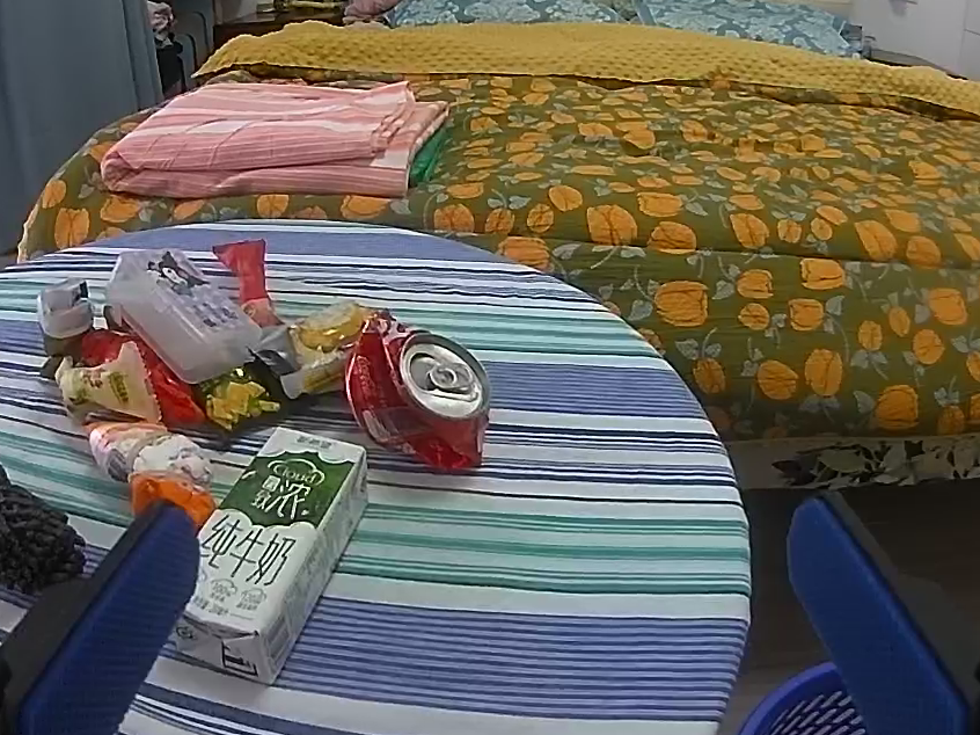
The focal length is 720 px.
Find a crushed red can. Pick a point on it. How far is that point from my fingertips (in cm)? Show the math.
Where the fingertips would meet: pixel (495, 509), depth ~ 12.9 cm
Crushed red can: pixel (426, 398), depth ~ 34.8 cm
Forward = object depth - fingertip depth = 34.8 - 12.9 = 21.9 cm
Right of the fingertips ~ -3.2 cm
Down from the fingertips ~ 0.5 cm
Distance = sqrt(forward**2 + right**2 + down**2) = sqrt(21.9**2 + (-3.2)**2 + 0.5**2) = 22.1 cm
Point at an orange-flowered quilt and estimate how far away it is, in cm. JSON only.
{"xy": [780, 241], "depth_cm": 66.6}
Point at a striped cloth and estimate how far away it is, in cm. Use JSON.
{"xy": [444, 705], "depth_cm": 24.9}
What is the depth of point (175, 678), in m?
0.247
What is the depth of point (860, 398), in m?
0.602
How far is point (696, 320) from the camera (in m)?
0.627
